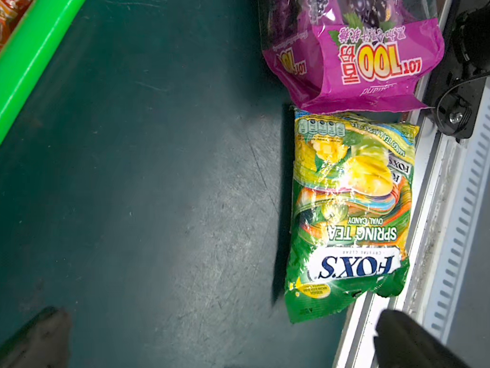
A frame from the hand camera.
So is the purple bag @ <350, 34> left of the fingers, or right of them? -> Right, that's it.
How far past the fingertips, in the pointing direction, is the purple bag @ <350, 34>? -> 17.6 cm ahead.
